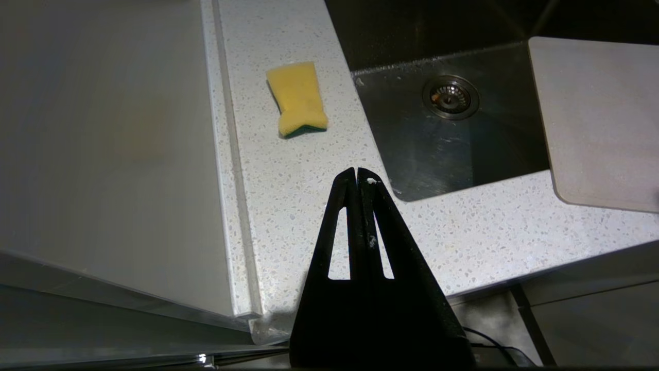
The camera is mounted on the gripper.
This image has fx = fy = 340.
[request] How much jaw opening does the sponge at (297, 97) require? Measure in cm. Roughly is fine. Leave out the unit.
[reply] 5
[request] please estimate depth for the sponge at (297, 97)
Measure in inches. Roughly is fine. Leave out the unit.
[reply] 15
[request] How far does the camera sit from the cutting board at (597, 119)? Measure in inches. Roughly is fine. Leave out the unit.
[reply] 16
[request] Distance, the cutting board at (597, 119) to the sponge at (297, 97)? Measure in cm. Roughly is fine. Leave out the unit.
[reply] 36
